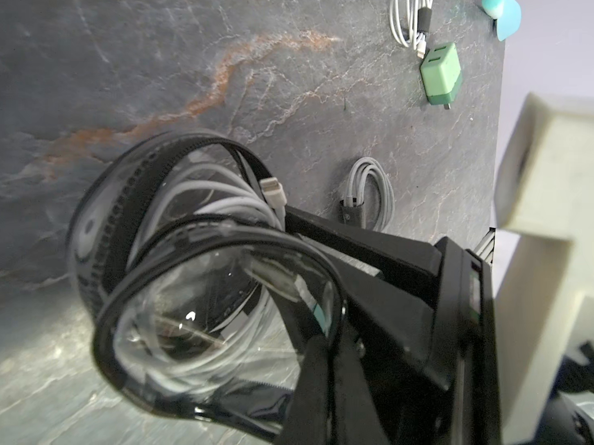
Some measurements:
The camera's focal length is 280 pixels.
[request] Can you estimate how wide the green adapter located at [441, 70] actually is?
[reply] 4.2 centimeters.
